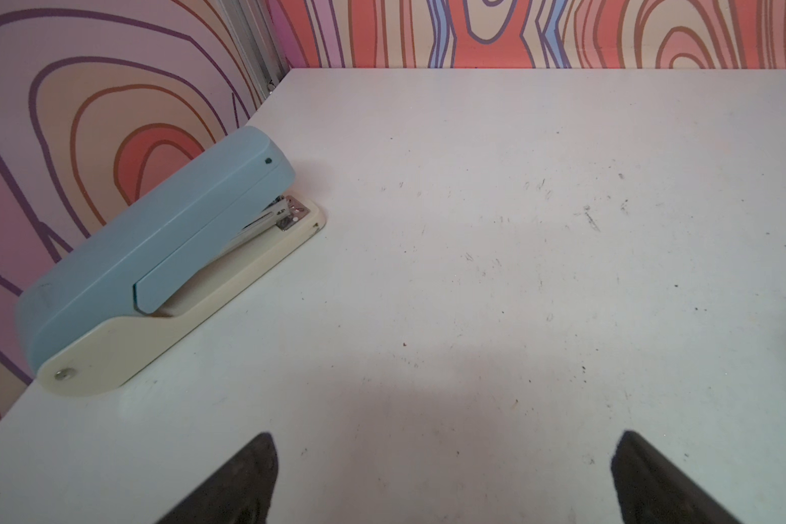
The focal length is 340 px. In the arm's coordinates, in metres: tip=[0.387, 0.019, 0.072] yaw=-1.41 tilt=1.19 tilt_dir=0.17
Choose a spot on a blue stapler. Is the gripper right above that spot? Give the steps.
Blue stapler: at (166, 258)
Going straight down, the gripper lands at: (447, 496)
Gap right in the picture ~ -0.137 m
Gap up in the picture ~ 0.089 m
Picture right, in the arm's axes = (cos(yaw), sin(yaw)) = (cos(-1.41), sin(-1.41)) = (0.160, -0.987)
Picture up, in the arm's axes = (-sin(yaw), cos(yaw)) = (0.987, 0.160)
Move = gap right * picture right + gap up * picture up = -0.137 * (0.160, -0.987) + 0.089 * (0.987, 0.160) = (0.066, 0.149) m
New position = tip + move = (0.387, 0.019) + (0.066, 0.149) = (0.453, 0.168) m
Distance to move = sqrt(0.066**2 + 0.149**2) = 0.163 m
Lined up (within 0.02 m)? 0.163 >= 0.02, so no
